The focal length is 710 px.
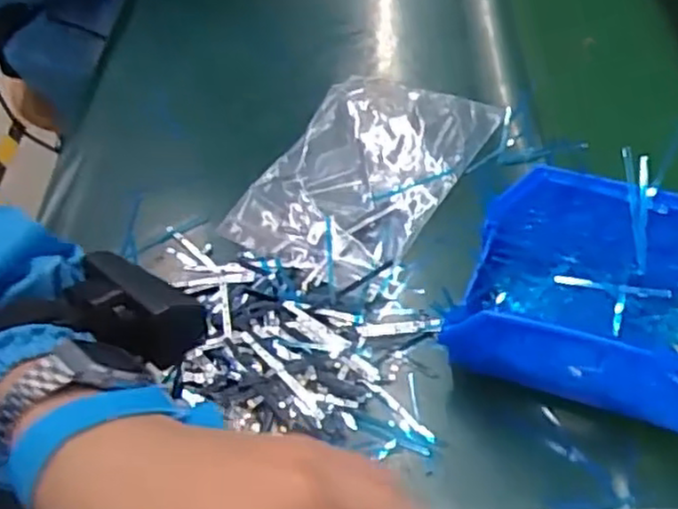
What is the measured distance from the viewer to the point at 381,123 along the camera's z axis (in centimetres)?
49.9

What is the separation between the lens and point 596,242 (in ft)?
1.28

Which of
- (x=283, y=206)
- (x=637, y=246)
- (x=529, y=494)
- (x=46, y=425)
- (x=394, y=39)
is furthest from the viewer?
(x=394, y=39)

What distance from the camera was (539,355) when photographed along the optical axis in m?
0.34

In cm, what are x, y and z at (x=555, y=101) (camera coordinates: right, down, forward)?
(26.3, -18.5, 84.8)

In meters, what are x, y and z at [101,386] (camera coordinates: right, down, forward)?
(-0.092, 0.051, 0.280)

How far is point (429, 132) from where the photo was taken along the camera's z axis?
509 millimetres

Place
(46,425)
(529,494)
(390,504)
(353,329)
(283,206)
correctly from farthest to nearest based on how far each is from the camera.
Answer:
1. (283,206)
2. (353,329)
3. (529,494)
4. (46,425)
5. (390,504)

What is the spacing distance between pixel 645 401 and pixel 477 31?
1.213ft

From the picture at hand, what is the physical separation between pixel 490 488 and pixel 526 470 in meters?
0.02

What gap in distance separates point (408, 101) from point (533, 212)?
17.7 cm

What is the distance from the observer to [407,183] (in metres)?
0.48

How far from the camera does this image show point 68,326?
0.31 meters

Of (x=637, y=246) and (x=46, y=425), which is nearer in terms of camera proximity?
(x=46, y=425)

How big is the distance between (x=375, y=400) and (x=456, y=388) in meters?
0.04

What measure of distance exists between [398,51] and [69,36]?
0.45 metres

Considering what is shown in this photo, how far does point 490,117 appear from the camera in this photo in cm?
50.7

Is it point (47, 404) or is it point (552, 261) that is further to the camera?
point (552, 261)

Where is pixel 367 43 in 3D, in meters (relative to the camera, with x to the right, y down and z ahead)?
(0.025, -0.182, 0.609)

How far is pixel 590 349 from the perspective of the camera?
0.32m

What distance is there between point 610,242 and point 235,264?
0.749 feet

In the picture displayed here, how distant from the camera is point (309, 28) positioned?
629 mm

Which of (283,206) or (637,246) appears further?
(283,206)
